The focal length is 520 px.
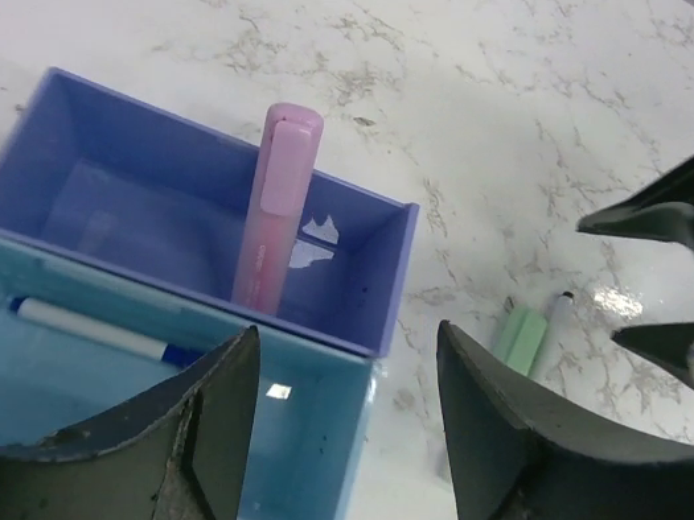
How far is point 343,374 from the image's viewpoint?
9.58 inches

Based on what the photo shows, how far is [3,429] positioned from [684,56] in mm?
568

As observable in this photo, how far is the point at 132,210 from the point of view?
273mm

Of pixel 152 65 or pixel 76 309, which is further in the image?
pixel 152 65

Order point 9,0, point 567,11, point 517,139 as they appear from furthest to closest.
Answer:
point 567,11 > point 517,139 > point 9,0

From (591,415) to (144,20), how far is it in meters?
0.321

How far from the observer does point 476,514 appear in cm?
10.1

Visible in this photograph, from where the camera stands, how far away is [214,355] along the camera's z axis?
0.120 metres

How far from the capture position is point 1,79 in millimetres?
274

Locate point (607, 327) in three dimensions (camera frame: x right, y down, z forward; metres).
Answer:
(0.179, 0.047, 0.351)

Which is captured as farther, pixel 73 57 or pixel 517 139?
pixel 517 139

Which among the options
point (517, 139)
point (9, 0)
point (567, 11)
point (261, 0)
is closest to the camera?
point (9, 0)

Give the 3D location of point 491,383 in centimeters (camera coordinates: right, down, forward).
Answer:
(2.8, 2.4, 9.9)

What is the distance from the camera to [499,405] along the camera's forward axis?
0.088 metres

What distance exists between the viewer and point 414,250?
32.2 centimetres

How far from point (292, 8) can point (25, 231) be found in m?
0.216

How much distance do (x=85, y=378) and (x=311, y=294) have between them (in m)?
0.119

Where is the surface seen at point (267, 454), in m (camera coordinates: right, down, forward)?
(-0.040, 0.099, 0.261)

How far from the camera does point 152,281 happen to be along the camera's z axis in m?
0.199

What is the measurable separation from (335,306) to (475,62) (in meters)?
0.216

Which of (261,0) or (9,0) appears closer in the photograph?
(9,0)

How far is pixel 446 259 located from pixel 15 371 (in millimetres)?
239

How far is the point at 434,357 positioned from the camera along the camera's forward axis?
30.6 cm
